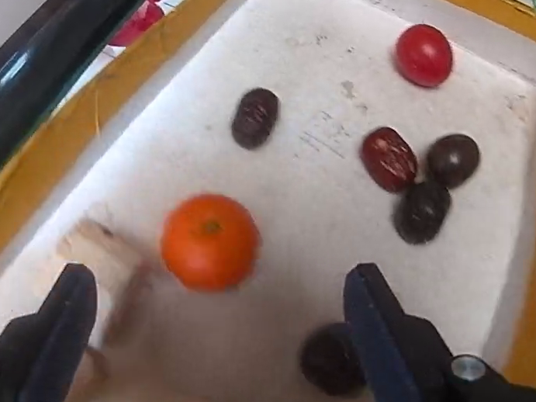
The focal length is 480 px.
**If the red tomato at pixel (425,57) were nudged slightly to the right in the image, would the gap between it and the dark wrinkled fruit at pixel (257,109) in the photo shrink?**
No

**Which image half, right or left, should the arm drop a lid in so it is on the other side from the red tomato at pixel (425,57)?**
Left

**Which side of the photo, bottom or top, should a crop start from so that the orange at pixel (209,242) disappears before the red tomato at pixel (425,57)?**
Bottom

